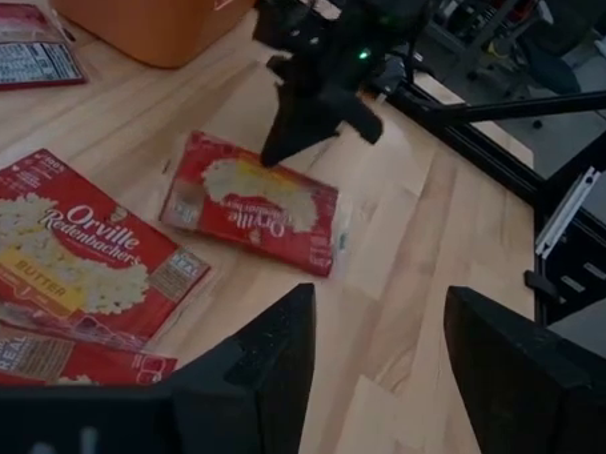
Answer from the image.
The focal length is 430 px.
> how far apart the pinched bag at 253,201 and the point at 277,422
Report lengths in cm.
35.0 cm.
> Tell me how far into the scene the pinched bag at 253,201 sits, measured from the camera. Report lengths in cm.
41.3 cm.
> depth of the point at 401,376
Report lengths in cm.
38.6 cm.
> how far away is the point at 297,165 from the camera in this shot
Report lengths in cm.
49.2 cm.
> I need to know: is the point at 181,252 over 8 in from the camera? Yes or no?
Yes.
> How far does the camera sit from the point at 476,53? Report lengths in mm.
3317 mm.
